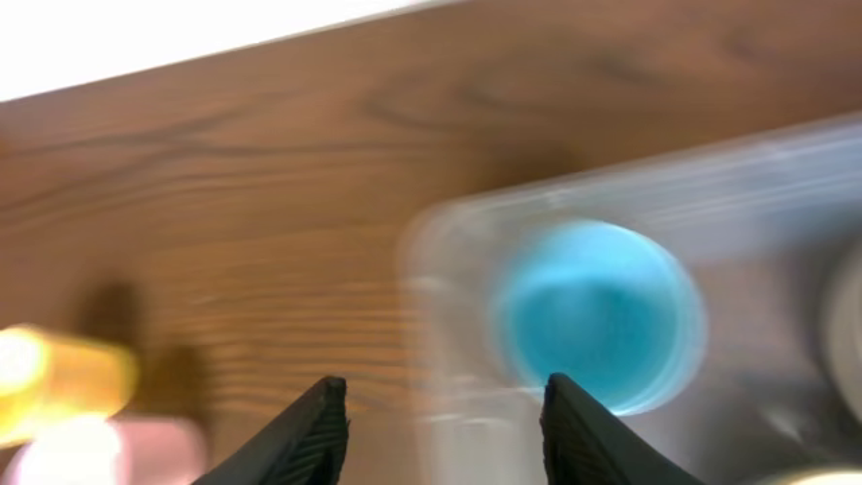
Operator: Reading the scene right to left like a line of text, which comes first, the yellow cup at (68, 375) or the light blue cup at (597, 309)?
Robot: the light blue cup
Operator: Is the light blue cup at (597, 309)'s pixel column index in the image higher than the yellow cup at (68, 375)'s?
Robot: yes
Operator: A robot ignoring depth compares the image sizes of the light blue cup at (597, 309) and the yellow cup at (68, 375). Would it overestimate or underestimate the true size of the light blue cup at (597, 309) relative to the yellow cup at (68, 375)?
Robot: overestimate
